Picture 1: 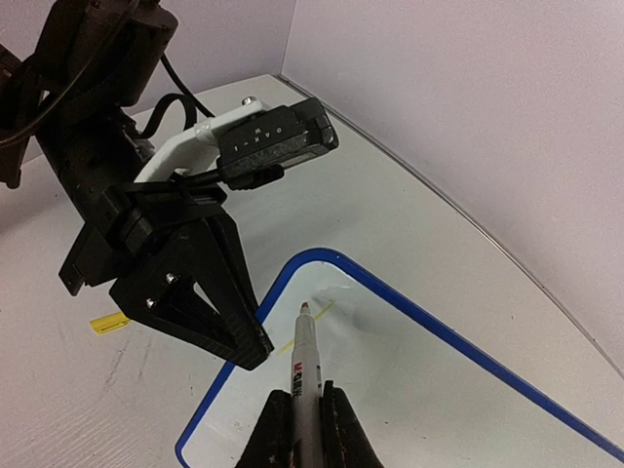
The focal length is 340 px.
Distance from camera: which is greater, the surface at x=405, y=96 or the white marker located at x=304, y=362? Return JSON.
{"estimate": "surface at x=405, y=96"}
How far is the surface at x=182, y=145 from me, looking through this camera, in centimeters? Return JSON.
{"estimate_cm": 14.3}
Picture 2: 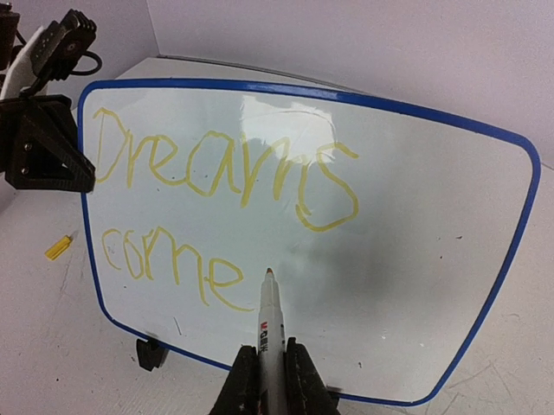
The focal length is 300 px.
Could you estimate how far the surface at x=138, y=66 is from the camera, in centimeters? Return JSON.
{"estimate_cm": 65.8}
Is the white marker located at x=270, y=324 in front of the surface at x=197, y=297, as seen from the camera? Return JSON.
{"estimate": true}
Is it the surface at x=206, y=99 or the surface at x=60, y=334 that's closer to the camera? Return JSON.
{"estimate": "surface at x=206, y=99"}
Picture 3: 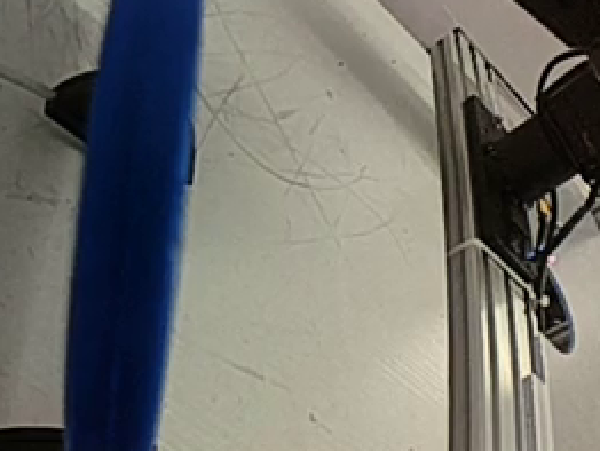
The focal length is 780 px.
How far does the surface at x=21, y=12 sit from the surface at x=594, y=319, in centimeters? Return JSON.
{"estimate_cm": 59.2}
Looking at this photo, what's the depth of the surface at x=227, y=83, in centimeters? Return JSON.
{"estimate_cm": 44.4}
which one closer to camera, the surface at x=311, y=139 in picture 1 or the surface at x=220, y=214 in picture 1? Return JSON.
{"estimate": "surface at x=311, y=139 in picture 1"}
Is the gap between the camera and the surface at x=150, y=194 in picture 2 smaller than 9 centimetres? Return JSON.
{"estimate": false}
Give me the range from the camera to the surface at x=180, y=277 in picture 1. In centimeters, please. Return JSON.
{"estimate_cm": 15.3}
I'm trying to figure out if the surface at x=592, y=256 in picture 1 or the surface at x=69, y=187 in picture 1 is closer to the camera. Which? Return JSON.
{"estimate": "surface at x=69, y=187 in picture 1"}
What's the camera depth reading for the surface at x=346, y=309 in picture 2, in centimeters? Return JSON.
{"estimate_cm": 17.5}
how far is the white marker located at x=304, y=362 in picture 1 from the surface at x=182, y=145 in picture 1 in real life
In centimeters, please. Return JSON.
{"estimate_cm": 10.6}
